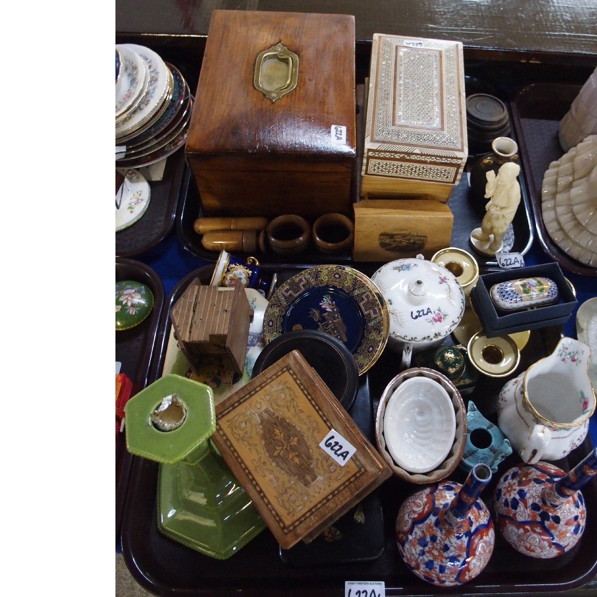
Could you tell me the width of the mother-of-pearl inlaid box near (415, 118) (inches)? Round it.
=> 5
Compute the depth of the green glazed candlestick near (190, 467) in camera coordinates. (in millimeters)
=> 514
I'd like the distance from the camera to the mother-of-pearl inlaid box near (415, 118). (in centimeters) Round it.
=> 65
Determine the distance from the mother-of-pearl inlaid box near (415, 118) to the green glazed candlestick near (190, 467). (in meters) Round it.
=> 0.44
